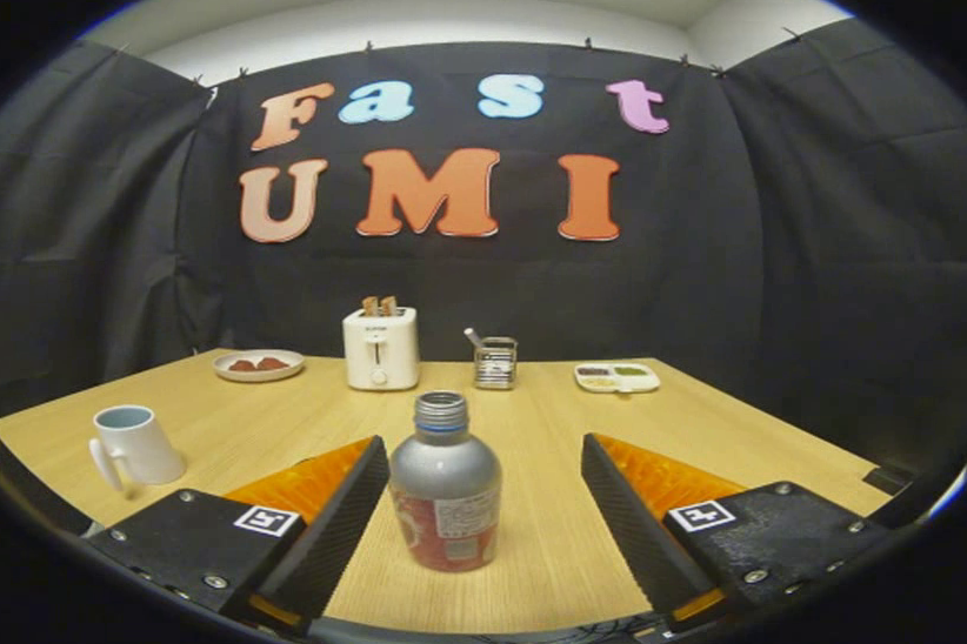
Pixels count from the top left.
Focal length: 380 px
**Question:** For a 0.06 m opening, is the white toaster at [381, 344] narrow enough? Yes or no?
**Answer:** no

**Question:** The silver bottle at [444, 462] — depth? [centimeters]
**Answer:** Looks like 20 cm.

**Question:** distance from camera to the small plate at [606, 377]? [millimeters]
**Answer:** Close to 686 mm.

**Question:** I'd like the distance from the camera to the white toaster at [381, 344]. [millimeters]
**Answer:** 633 mm, roughly.

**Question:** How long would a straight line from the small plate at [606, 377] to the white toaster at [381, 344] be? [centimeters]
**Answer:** Just about 42 cm.

